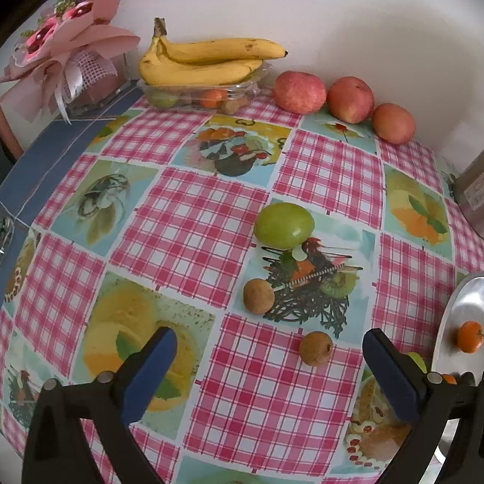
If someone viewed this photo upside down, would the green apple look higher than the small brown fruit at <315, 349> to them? no
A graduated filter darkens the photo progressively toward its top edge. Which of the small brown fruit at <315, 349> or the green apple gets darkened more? the green apple
